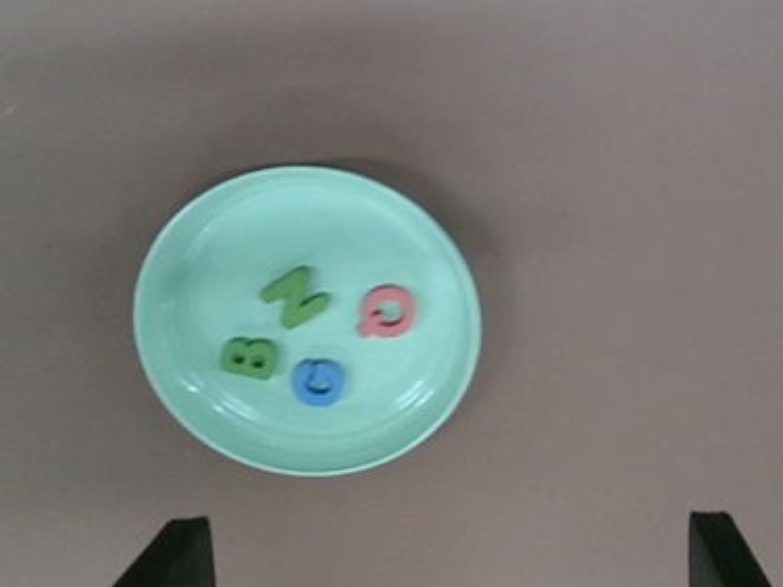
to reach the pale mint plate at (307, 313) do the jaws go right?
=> no
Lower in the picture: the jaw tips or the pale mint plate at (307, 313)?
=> The jaw tips are lower in the picture.
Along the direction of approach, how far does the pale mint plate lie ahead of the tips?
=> Around 13 inches to go.
